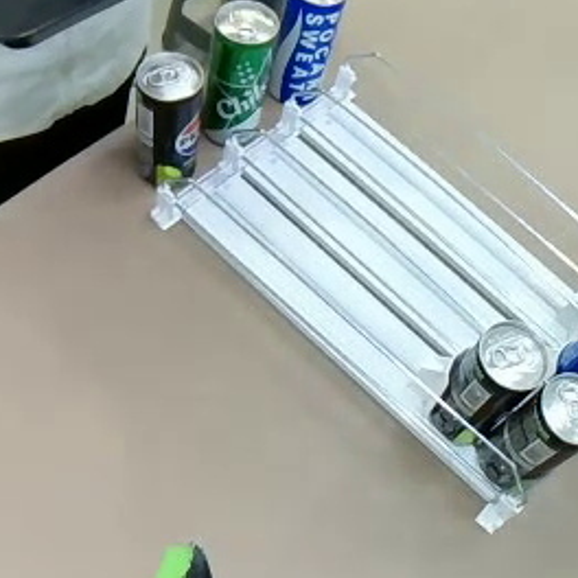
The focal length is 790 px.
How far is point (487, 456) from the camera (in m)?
0.594
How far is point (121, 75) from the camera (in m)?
0.906
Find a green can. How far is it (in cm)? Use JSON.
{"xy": [246, 27], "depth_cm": 59.0}
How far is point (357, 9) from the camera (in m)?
0.821
